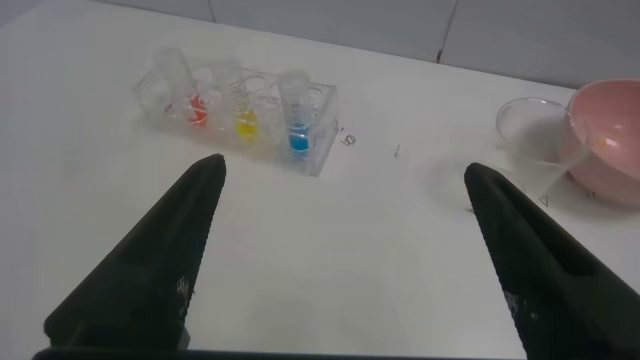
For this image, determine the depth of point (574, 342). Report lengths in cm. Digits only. 6.6
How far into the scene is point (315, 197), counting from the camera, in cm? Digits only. 38.0
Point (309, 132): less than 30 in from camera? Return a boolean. true
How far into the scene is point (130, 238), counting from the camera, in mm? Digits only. 77
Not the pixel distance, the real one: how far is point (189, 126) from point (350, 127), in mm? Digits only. 223
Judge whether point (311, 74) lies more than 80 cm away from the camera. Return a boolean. false
